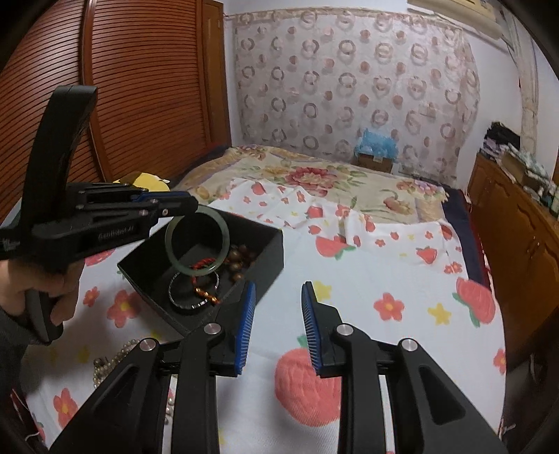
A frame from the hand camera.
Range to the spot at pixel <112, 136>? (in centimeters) 62.8
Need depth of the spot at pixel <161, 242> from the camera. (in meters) 0.225
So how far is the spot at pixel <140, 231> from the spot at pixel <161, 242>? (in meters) 0.117
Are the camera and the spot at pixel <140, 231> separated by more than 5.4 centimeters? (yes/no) yes
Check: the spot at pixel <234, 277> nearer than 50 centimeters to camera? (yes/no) yes
